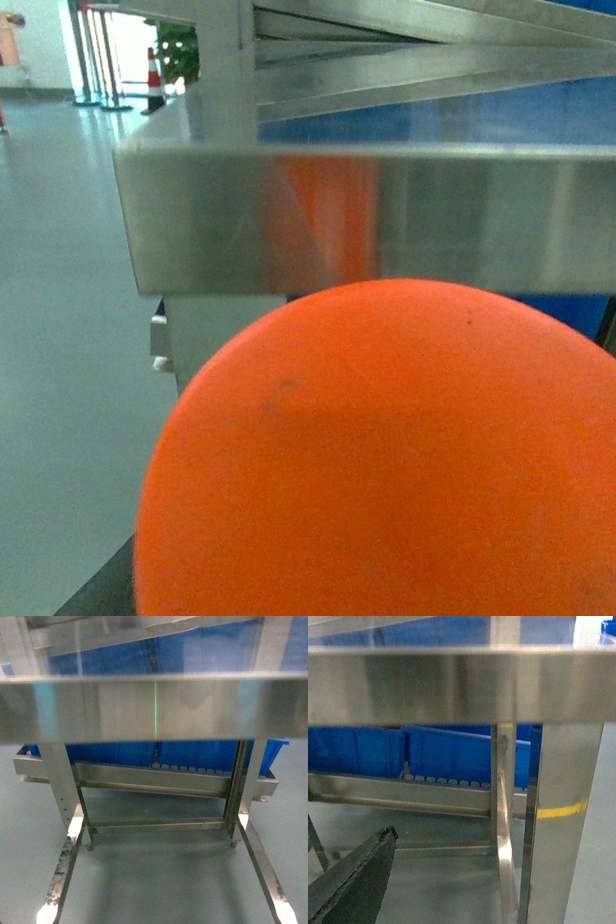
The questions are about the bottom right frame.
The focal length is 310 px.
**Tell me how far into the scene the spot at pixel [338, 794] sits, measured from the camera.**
Its depth is about 98.0 centimeters.

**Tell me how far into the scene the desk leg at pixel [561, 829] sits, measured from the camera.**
Its depth is about 22.7 centimeters.

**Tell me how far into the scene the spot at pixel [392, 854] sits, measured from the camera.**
Its depth is about 10.6 centimeters.

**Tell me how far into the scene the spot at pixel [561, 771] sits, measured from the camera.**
Its depth is about 20.5 centimeters.

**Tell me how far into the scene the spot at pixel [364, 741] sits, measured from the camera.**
Its depth is about 92.1 centimeters.

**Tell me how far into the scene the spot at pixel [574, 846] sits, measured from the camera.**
Its depth is about 23.5 centimeters.

